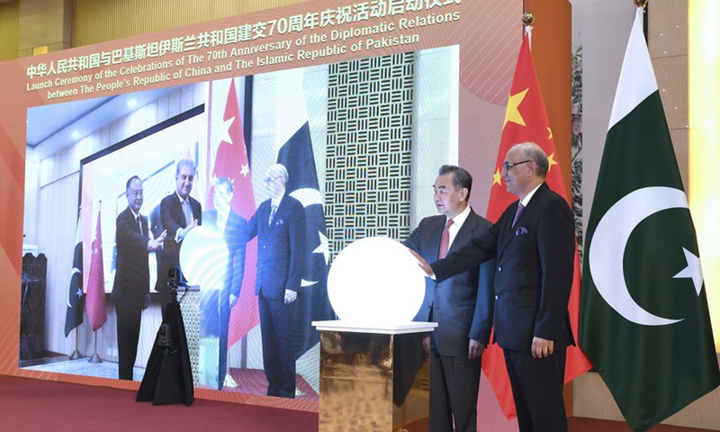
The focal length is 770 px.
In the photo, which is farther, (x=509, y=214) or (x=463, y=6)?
(x=463, y=6)

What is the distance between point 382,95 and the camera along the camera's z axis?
543 cm

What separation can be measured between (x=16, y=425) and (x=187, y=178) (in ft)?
7.52

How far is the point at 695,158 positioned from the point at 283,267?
2.98 m

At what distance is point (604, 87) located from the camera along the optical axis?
553 cm

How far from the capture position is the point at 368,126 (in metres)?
5.45

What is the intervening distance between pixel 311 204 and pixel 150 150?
5.63 ft

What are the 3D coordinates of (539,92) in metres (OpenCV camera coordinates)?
(1.07, -0.74, 4.57)

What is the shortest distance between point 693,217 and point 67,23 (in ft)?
24.6

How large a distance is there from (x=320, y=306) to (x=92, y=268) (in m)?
2.43

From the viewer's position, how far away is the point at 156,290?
20.9 feet

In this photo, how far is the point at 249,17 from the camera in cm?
616

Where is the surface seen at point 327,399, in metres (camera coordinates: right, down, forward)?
(-0.12, 0.69, 2.90)

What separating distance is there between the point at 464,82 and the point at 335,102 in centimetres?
101

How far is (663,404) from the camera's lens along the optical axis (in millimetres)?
3588

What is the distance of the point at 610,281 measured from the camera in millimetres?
3711

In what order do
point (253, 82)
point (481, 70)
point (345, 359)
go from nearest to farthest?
point (345, 359) → point (481, 70) → point (253, 82)

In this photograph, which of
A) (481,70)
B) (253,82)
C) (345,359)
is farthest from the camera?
(253,82)

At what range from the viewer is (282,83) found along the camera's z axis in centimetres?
590

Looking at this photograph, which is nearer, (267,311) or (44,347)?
(267,311)

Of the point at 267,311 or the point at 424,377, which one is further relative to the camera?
the point at 267,311

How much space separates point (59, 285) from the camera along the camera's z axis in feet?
22.8

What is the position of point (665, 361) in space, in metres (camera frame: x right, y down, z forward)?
(1.44, 0.68, 3.61)
